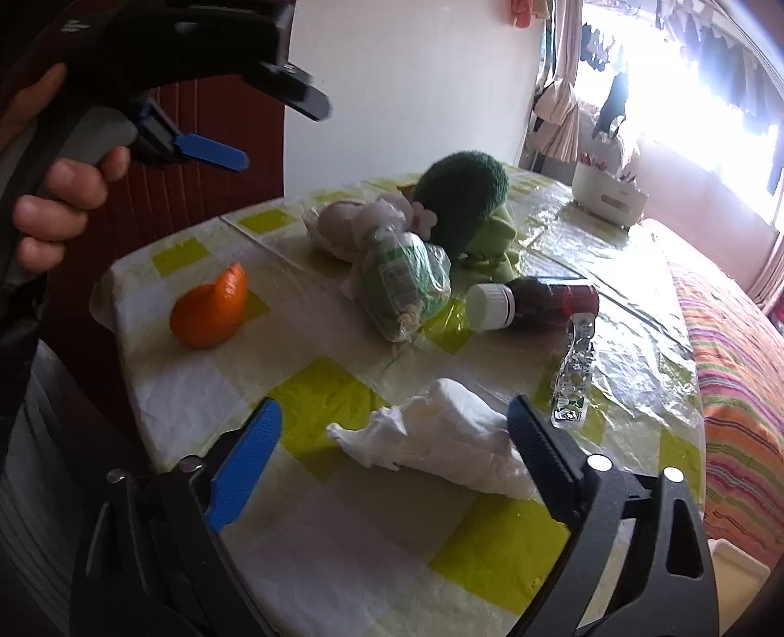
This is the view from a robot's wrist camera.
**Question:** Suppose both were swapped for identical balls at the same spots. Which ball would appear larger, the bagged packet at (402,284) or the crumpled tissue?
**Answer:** the crumpled tissue

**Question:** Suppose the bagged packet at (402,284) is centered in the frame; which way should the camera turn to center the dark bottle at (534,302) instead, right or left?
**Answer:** right

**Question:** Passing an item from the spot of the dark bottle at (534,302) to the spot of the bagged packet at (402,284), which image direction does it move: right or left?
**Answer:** left

